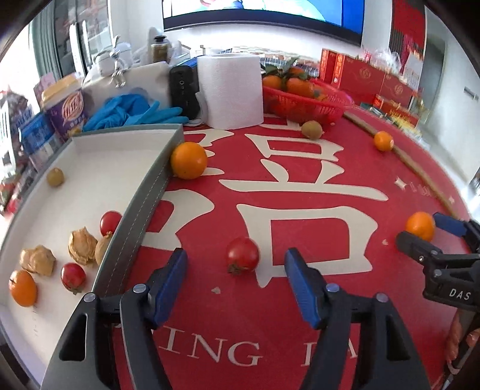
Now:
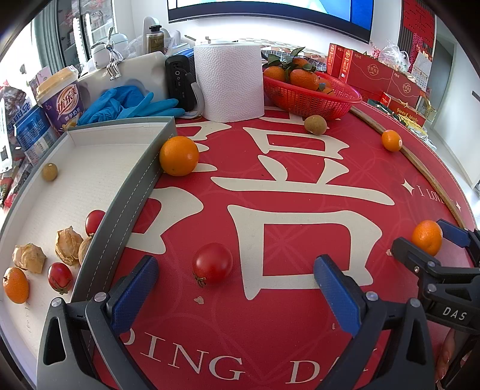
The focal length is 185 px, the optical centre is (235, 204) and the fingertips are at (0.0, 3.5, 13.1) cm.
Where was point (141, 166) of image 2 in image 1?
[155, 170]
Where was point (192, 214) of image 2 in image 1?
[204, 213]
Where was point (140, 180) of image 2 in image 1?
[154, 183]
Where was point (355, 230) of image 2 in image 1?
[352, 223]
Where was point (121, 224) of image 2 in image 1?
[138, 223]
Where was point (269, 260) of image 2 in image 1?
[277, 252]
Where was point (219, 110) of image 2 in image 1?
[222, 118]
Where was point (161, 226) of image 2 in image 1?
[175, 225]
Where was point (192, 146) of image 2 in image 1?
[202, 151]
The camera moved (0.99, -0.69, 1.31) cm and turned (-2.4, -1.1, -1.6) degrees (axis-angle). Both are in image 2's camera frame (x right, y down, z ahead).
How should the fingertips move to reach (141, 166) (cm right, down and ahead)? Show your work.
Match in image 1: (155, 170)
Lens distortion: too large to triangulate
Depth ~ 12.4 cm
Right of the camera ~ -7.1 cm
Down from the camera ~ -2.9 cm
From the fingertips = (right, down, depth) - fingertips = (-7.1, -2.9, 12.4) - (0.0, 3.5, 13.1) = (-7.1, -6.4, -0.7) cm
Is that point where the fingertips would close? no
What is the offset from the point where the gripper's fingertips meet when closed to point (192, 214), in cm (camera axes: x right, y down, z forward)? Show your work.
Match in image 1: (204, 213)
Lens distortion: small
Corrected for the turn = (204, 213) rotated by (2.4, 1.1, 1.6) degrees = (208, 204)
Shift in x = 208 - 192 = 16 px
Pixels from centre = 208 - 235 = -27 px
Depth = (focal length * move right - pixels from centre * move ahead) / shift = (185 * 0.99 - (-27) * 1.31) / 16 = (183.15 - (-35.37)) / 16 = 218.52 / 16 = 13.7 cm
Right of the camera = (x - centre x) * depth / focal length = (192 - 235) * 13.7 / 185 = -3.2 cm
Down from the camera = (y - centre y) * depth / focal length = (214 - 204) * 13.7 / 185 = 0.7 cm
From the fingertips = (right, down, depth) - fingertips = (-3.2, 0.7, 13.7) - (0.0, 3.5, 13.1) = (-3.2, -2.8, 0.6) cm
Is that point where the fingertips would close? no
